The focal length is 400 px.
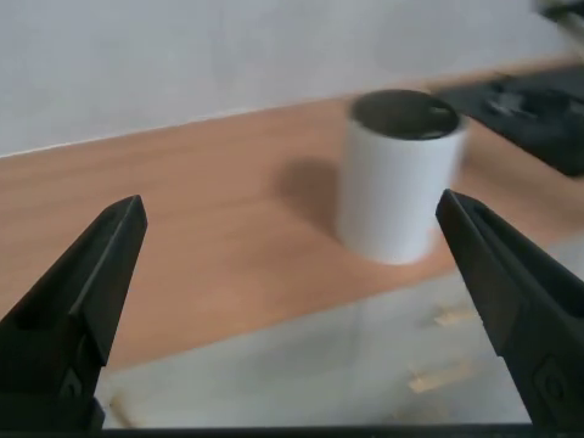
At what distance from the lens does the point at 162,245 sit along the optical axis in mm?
585

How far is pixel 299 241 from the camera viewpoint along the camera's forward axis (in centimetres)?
60.0

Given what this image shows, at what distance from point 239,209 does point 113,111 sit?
412 mm

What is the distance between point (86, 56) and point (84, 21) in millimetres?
65

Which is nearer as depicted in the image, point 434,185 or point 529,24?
point 434,185

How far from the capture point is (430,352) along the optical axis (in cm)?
62.1

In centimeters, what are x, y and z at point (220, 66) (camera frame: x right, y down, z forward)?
(-15.7, -33.5, 85.9)

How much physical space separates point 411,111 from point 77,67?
2.097 feet

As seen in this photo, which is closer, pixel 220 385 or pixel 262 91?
pixel 220 385

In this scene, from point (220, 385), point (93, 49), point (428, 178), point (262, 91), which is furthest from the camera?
point (262, 91)

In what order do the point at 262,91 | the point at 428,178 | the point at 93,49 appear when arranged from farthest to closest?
the point at 262,91
the point at 93,49
the point at 428,178

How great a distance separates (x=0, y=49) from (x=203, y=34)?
1.229 ft

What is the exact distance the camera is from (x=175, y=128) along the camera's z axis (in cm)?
84.4

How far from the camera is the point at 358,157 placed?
1.567ft

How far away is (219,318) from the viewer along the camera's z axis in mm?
496

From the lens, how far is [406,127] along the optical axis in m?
0.47

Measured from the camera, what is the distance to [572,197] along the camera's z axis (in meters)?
0.70

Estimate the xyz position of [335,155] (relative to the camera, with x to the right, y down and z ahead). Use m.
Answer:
(0.081, -0.123, 0.770)

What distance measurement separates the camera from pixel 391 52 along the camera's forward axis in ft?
3.32

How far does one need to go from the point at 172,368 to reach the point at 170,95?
0.60 metres

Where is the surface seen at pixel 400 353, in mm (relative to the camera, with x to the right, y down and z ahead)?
(172, 215, 638)

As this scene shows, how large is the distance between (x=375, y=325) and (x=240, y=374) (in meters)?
0.23

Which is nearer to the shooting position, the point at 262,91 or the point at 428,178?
the point at 428,178
